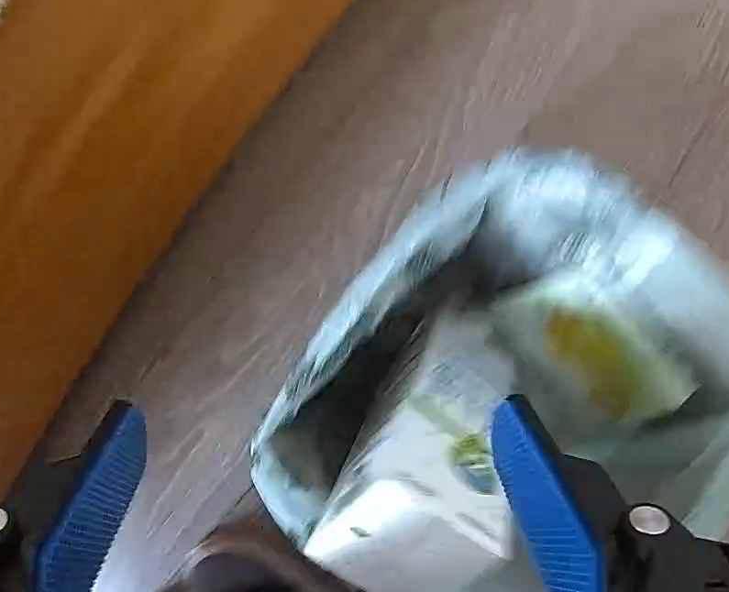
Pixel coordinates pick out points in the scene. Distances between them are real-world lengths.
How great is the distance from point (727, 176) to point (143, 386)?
0.606 m

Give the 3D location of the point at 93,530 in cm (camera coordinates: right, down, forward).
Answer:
(-4.4, 4.0, 8.0)

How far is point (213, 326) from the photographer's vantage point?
0.491 metres

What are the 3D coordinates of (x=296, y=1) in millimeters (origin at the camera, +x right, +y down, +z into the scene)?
(-42, -196, 339)

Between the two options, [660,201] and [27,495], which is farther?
[660,201]

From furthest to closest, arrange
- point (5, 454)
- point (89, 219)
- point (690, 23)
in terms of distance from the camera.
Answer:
point (690, 23) → point (5, 454) → point (89, 219)

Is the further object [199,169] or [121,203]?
[199,169]

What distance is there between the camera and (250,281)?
49.1 cm

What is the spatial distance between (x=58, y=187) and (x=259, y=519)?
1.189 ft

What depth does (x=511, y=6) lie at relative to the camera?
0.484 metres

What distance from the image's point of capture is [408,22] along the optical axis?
487 mm

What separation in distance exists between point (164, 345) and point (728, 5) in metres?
0.697

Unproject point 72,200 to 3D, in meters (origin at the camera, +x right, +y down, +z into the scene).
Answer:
(-0.152, -0.049, 0.265)

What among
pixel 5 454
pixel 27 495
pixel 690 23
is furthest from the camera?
pixel 690 23

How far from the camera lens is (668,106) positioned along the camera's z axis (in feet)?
1.569

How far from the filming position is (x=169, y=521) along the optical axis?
494 millimetres

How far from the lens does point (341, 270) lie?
489 millimetres

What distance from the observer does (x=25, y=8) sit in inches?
5.81

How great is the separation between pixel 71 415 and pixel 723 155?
698 mm

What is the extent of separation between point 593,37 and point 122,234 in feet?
1.515

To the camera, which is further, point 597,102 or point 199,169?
point 597,102

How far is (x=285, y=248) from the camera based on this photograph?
19.30 inches
